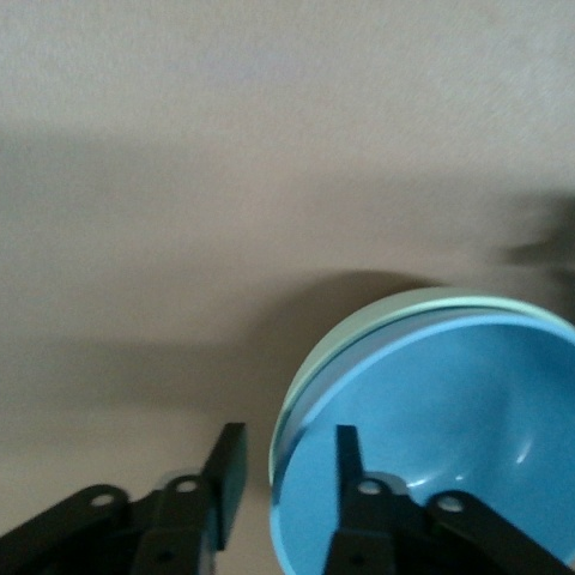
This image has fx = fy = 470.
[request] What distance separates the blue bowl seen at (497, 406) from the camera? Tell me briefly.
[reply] The depth of the blue bowl is 214 millimeters.
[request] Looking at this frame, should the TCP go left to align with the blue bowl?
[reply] no
